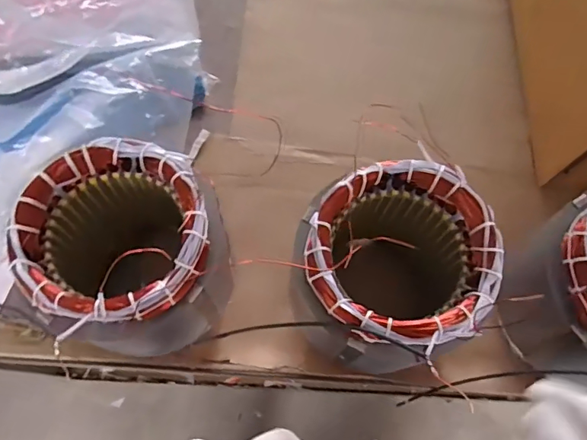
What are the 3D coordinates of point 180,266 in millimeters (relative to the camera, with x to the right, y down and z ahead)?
(-79, 32, 336)

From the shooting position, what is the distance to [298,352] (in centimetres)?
46.8

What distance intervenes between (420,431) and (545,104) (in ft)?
3.084

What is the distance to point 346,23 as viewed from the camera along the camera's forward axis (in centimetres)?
65.0

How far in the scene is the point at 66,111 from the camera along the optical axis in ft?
1.417

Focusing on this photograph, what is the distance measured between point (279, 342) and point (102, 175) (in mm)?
226

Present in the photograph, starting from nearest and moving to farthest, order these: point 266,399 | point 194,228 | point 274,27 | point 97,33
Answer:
point 194,228, point 97,33, point 274,27, point 266,399

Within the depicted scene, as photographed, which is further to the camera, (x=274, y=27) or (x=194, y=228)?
(x=274, y=27)

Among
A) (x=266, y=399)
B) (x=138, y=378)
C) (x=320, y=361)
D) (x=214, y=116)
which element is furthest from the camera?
(x=266, y=399)

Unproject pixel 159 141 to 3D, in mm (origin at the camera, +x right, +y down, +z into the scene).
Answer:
(-131, -76, 476)

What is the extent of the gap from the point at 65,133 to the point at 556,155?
475 mm

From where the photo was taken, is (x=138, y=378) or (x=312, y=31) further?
(x=138, y=378)

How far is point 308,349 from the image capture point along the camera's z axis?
469mm

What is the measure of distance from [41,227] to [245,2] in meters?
0.415

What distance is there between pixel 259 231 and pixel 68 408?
106.1 cm

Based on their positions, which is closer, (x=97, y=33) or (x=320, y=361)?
(x=97, y=33)

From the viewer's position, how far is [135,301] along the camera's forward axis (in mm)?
323

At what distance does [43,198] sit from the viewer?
36.3 cm

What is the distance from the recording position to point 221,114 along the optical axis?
0.569 m

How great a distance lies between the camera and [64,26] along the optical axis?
1.306 ft

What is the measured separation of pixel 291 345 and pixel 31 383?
1115 millimetres

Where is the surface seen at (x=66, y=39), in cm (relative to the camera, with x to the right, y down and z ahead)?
(-18.9, -15.1, 40.7)

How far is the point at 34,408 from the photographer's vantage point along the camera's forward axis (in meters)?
1.274
